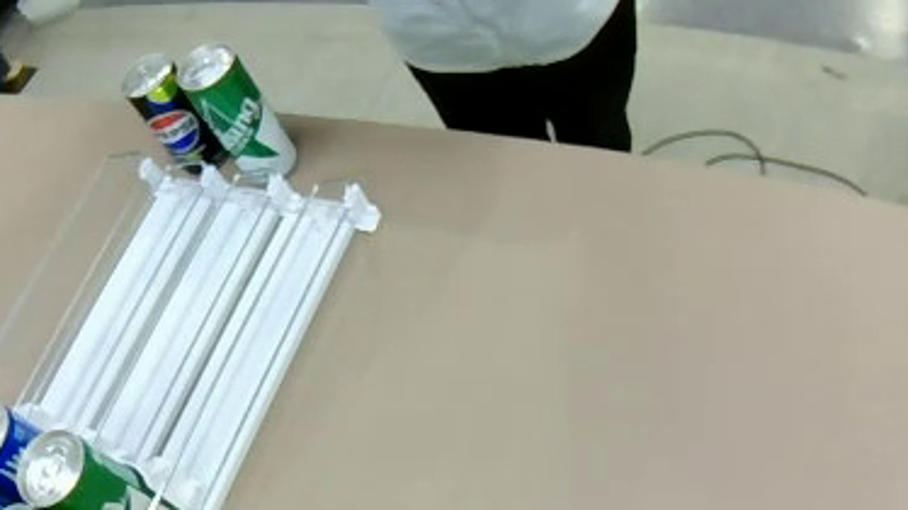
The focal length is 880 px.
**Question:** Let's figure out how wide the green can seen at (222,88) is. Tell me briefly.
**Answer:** 47 mm, roughly.

